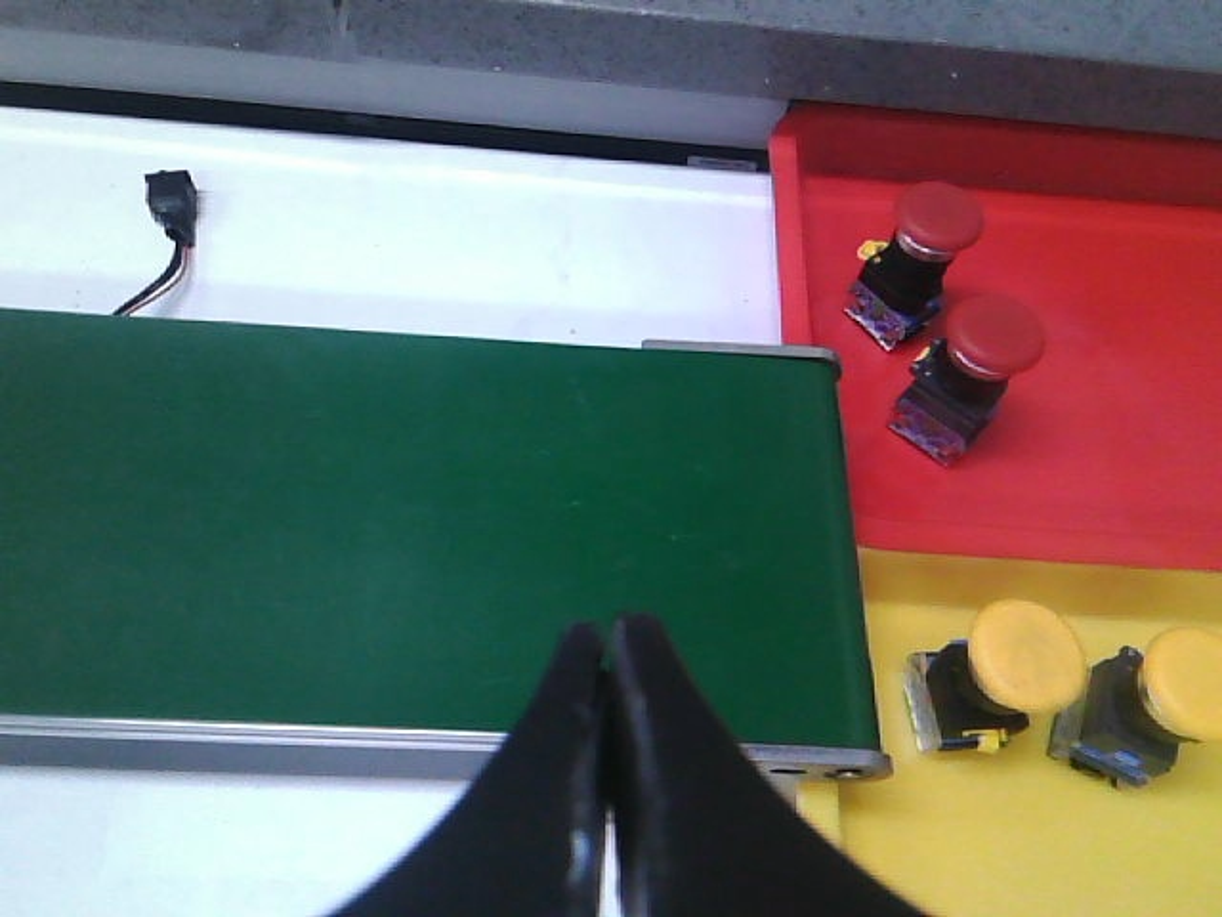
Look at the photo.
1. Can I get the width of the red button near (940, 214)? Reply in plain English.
The red button near (940, 214) is roughly 1.4 in across.
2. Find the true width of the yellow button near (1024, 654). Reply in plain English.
The width of the yellow button near (1024, 654) is 1.4 in.
